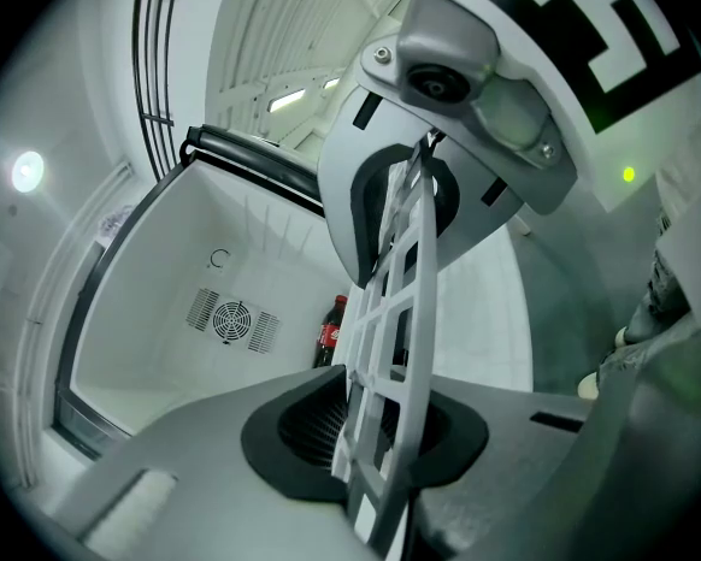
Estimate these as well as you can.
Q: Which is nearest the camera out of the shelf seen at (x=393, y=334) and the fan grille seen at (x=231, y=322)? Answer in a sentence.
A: Between the shelf seen at (x=393, y=334) and the fan grille seen at (x=231, y=322), the lens is nearest to the shelf.
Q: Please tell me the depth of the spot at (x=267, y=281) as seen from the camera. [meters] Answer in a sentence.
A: The spot at (x=267, y=281) lies at roughly 0.412 m from the camera.
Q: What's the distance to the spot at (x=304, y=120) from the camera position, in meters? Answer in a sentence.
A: The distance between the lens and the spot at (x=304, y=120) is 3.986 m.
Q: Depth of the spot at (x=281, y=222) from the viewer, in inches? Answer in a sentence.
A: From the viewpoint of this photo, the spot at (x=281, y=222) is 12.0 in away.
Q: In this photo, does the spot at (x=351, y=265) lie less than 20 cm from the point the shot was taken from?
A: yes
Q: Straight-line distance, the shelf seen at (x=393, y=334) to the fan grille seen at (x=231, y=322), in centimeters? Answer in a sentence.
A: A straight line from the shelf seen at (x=393, y=334) to the fan grille seen at (x=231, y=322) would be 37.3 cm long.
